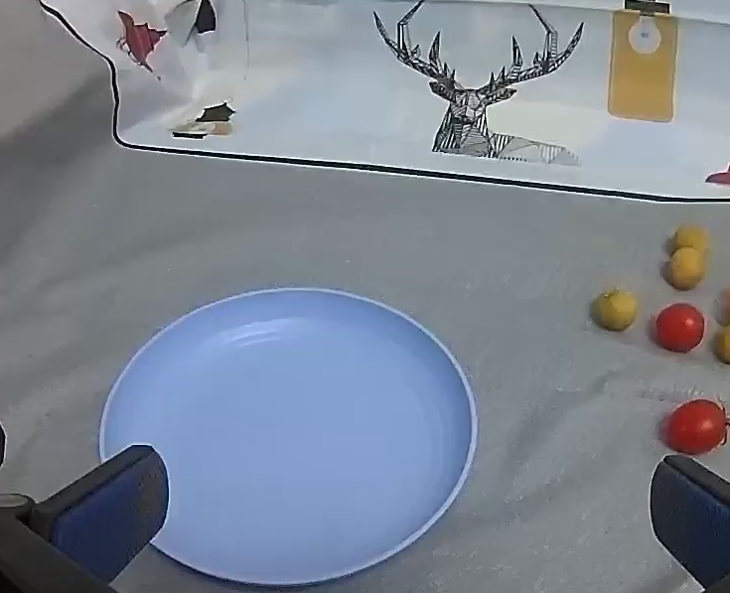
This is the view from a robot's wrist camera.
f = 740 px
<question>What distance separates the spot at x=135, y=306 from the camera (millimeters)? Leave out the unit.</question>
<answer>474</answer>
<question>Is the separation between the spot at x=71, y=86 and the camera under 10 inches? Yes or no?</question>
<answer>No.</answer>
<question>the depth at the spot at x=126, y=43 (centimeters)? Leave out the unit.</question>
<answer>60.3</answer>
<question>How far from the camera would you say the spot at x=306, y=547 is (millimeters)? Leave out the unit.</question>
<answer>341</answer>
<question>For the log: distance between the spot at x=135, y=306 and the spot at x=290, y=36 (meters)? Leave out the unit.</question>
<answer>0.342</answer>
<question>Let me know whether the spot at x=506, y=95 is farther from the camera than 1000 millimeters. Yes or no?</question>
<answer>No.</answer>
